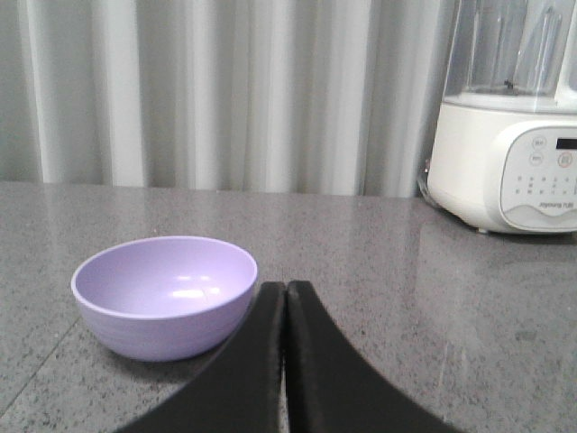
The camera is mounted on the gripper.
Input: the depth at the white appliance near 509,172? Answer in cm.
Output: 56 centimetres.
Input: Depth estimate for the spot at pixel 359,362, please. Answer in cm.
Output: 8 centimetres.
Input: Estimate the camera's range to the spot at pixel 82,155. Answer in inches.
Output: 32 inches.
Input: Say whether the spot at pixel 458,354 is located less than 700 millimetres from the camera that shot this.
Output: Yes.
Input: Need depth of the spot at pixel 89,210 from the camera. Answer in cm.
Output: 65 centimetres.
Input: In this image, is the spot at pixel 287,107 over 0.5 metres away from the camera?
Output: Yes.
